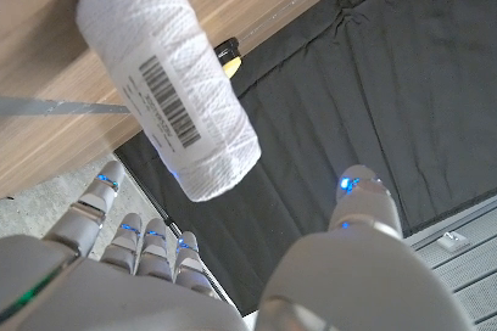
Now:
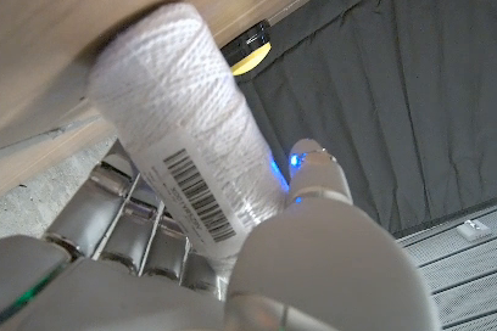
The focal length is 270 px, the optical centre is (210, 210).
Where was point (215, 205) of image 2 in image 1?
[181, 108]
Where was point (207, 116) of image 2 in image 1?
[173, 32]
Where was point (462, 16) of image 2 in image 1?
[407, 43]
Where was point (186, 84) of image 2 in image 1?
[157, 4]
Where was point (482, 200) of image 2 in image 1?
[453, 205]
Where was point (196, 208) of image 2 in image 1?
[166, 114]
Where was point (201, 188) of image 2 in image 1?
[170, 92]
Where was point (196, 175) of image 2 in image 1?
[166, 80]
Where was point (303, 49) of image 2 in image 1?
[274, 76]
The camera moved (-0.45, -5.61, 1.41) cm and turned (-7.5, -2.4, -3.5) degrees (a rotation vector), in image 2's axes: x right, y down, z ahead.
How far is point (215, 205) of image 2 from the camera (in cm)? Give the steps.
Same point in image 1: (181, 108)
Lens distortion: small, but non-square pixels can throw off triangulation
Depth ≈ 9.8 cm
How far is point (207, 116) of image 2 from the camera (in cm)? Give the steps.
Same point in image 1: (173, 32)
Lens distortion: small, but non-square pixels can throw off triangulation
Depth ≈ 9.0 cm
